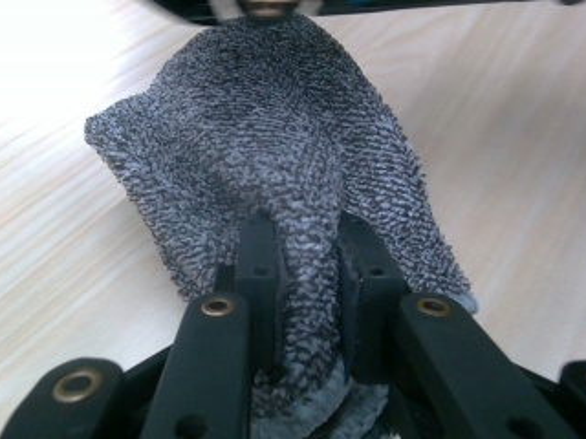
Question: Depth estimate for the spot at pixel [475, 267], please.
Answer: 0.179 m.

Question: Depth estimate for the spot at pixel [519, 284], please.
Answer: 0.177 m.

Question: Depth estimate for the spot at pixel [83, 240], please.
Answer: 0.165 m.

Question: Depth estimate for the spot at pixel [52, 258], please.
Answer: 0.159 m.

